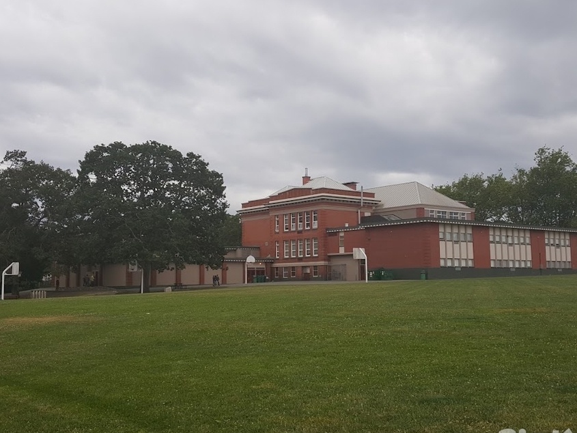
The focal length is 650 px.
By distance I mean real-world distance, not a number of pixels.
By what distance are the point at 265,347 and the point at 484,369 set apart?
6056mm

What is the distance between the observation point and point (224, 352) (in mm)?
16245

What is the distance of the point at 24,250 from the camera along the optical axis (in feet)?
235

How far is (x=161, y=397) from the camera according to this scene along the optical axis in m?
11.9

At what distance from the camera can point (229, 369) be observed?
13957mm

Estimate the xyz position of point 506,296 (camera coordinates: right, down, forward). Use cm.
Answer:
(992, 366, 2893)

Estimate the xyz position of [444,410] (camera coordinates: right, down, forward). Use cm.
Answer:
(232, 289, 950)

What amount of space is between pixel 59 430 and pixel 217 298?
1087 inches

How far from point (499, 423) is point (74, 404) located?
24.6 feet

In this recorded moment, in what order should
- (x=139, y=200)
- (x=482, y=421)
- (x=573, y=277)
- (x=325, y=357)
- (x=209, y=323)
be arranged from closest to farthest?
(x=482, y=421)
(x=325, y=357)
(x=209, y=323)
(x=573, y=277)
(x=139, y=200)

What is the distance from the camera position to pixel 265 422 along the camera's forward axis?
9688 millimetres

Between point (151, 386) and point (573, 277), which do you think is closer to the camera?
point (151, 386)

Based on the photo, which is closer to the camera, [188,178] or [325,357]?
[325,357]

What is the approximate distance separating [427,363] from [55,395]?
7341mm

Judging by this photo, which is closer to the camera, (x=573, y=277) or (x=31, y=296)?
(x=573, y=277)

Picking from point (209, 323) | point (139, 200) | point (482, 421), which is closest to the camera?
point (482, 421)

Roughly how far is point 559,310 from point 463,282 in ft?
99.8

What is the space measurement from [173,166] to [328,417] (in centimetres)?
6275

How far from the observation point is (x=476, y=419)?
8931mm

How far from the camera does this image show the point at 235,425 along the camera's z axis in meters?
9.66

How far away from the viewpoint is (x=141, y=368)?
1493 cm

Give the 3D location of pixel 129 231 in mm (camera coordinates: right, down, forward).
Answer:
(-15980, 1483, 66653)

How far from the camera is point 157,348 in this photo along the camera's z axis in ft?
57.9
